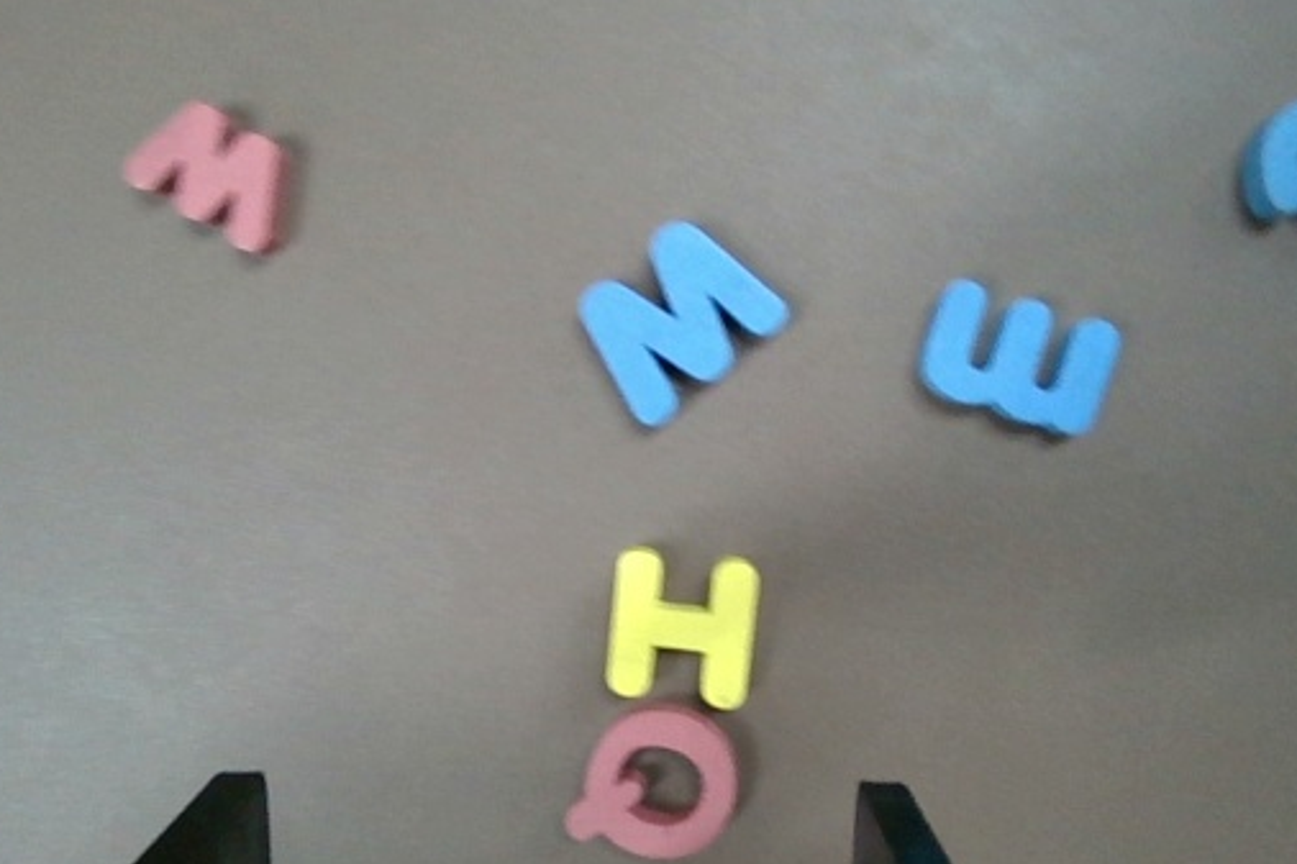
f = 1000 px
Prompt: Would the pink letter at pixel (613, 814) go between two walls 50 millimeters apart?
Response: Yes.

Prompt: how far away is the pink letter at pixel (613, 814) from the camera in this shot
Use millimeters. Leave out the unit.
Response: 215

